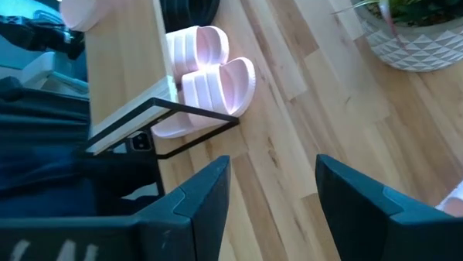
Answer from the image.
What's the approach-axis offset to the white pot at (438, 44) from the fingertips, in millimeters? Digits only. 140
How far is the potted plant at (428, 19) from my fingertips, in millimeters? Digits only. 196
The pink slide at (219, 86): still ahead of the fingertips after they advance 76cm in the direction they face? no
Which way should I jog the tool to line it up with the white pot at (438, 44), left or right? right
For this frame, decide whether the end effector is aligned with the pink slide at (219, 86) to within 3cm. no
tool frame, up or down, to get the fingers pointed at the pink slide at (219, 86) down
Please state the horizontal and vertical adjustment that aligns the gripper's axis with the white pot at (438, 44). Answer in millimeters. right: 159, then up: 42
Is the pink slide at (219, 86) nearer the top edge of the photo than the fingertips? yes
